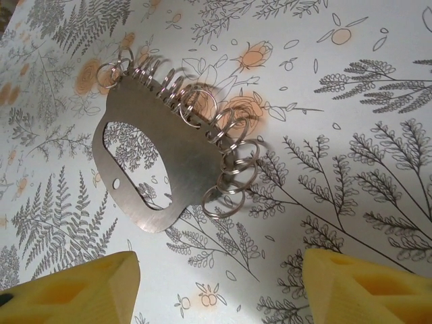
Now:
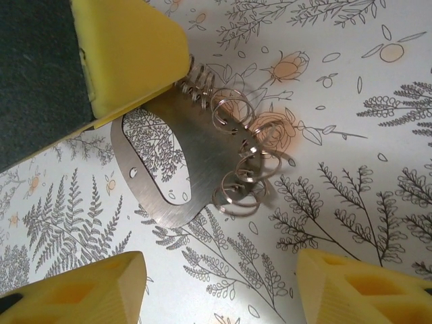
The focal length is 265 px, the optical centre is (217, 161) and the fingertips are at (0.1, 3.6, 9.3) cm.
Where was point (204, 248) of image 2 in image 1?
[185, 225]
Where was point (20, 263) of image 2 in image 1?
[10, 263]
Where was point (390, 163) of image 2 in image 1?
[343, 130]
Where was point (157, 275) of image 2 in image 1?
[143, 256]
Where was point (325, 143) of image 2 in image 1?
[288, 119]
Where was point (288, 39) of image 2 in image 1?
[254, 31]
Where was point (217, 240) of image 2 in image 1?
[196, 216]
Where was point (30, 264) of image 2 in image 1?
[19, 262]
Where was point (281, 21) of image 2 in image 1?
[247, 16]
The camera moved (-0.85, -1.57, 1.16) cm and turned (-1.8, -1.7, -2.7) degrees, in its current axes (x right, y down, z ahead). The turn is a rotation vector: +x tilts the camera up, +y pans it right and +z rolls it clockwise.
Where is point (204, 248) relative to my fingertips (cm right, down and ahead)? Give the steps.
Same point in image 1: (185, 225)
Lens distortion: small
Without the rotation = (185, 225) rotated by (1.8, 1.7, 2.7) degrees = (190, 215)
Disparity in y = 215 − 248 = -33 px
Pixels from centre = 215 − 161 = 54 px
Depth = (focal length × move down − pixels from centre × move ahead) / disparity = (265 × (-1.57) − 54 × 1.16) / (-33) = (-416.05 − 62.64) / (-33) = -478.69 / (-33) = 14.5 cm
Right of the camera = (x − centre x) × depth / focal length = (204 − 217) × 14.5 / 265 = -0.7 cm
Down from the camera = (y − centre y) × depth / focal length = (248 − 161) × 14.5 / 265 = 4.8 cm
From the fingertips = (right, down, depth) − fingertips = (-0.7, 4.8, 14.5) − (0.1, 3.6, 9.3) = (-0.8, 1.2, 5.2) cm
Between the fingers? no
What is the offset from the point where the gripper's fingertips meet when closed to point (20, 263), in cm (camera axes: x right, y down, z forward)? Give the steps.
Same point in image 1: (10, 263)
Lens distortion: small
Without the rotation = (10, 263) rotated by (1.8, 1.7, 2.7) degrees = (20, 242)
Disparity in y = 242 − 263 = -21 px
Pixels from centre = 242 − 161 = 81 px
Depth = (focal length × move down − pixels from centre × move ahead) / disparity = (265 × (-1.57) − 81 × 1.16) / (-21) = (-416.05 − 93.96) / (-21) = -510.01 / (-21) = 24.3 cm
Right of the camera ≈ -18.4 cm
Down from the camera ≈ 9.5 cm
From the fingertips = (right, down, depth) − fingertips = (-18.4, 9.5, 24.3) − (0.1, 3.6, 9.3) = (-18.5, 5.9, 15.0) cm
Between the fingers? no
